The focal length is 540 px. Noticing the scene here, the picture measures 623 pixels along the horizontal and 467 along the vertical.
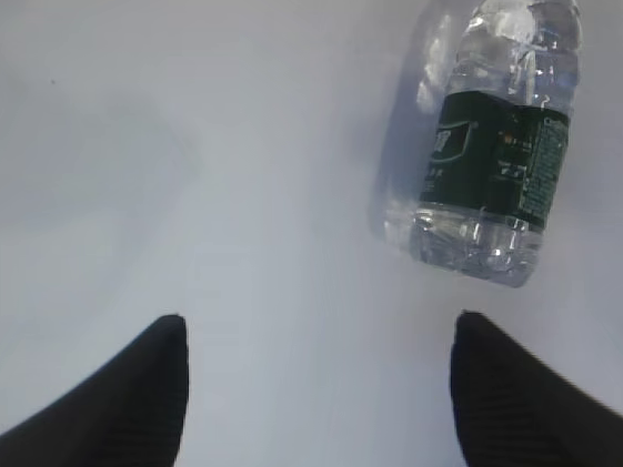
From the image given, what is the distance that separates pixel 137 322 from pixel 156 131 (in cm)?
10.3

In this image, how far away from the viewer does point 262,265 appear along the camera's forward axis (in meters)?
0.30

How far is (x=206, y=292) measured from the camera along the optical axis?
0.30 meters

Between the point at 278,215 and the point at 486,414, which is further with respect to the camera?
the point at 278,215

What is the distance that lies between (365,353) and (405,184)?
94mm

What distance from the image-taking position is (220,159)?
295 mm

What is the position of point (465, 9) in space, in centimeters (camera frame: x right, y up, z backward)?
(8.5, 12.3, -29.7)

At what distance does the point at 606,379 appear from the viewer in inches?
11.82

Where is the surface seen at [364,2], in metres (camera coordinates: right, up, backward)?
(0.029, 0.127, -0.296)

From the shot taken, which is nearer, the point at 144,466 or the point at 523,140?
the point at 144,466

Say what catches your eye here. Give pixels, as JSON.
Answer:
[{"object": "water bottle", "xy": [499, 150]}]

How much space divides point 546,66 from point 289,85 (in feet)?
0.42

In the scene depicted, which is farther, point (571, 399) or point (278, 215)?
point (278, 215)

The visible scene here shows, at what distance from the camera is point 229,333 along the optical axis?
29.7 centimetres

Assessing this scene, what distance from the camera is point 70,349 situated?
0.29 metres

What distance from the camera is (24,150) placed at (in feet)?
0.96

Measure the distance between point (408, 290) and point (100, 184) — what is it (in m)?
0.18

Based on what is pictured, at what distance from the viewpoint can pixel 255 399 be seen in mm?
297
